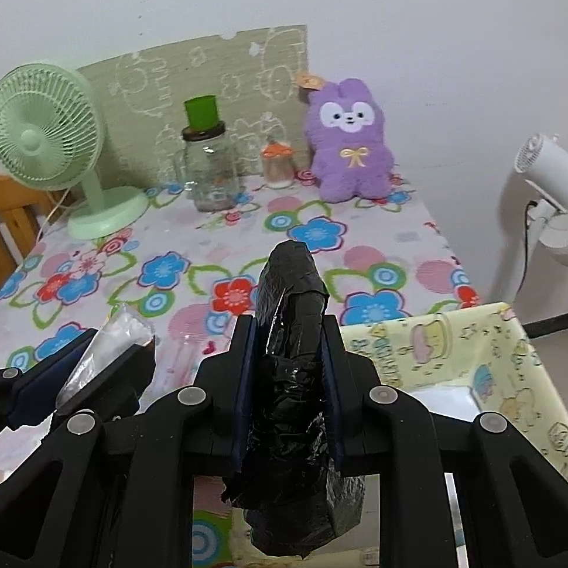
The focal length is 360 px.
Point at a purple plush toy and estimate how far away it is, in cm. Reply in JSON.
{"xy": [344, 126], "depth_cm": 55.6}
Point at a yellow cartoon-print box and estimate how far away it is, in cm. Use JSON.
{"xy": [478, 348], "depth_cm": 24.0}
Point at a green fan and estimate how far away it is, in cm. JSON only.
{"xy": [45, 129], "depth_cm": 41.9}
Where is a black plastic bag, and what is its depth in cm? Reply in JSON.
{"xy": [288, 488], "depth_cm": 8.7}
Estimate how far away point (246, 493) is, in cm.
8.9
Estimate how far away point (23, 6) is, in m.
0.480
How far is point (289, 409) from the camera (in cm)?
9.4
